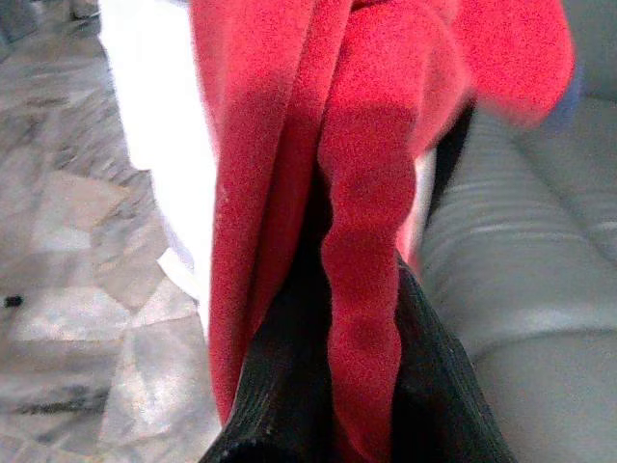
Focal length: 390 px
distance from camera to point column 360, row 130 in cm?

6.2 cm

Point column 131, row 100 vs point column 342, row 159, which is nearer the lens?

Point column 342, row 159

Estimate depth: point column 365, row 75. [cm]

6.4 cm

